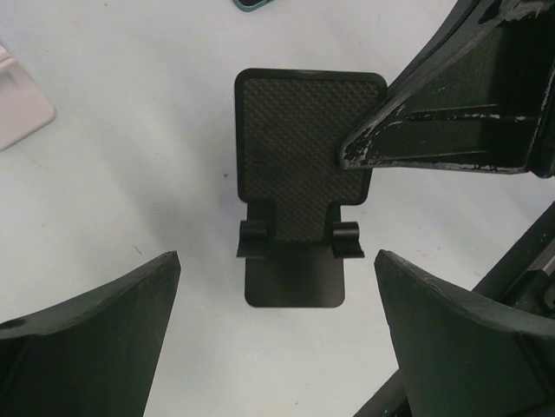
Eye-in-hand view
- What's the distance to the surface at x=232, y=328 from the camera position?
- Close to 0.298 m.
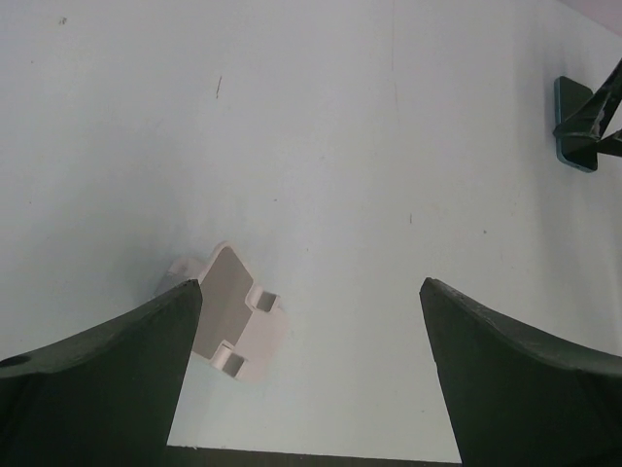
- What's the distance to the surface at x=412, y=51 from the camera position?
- Close to 0.474 m.
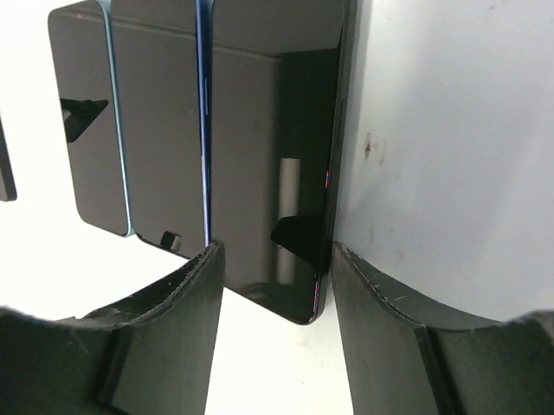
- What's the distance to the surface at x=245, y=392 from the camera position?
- Close to 0.203 m.
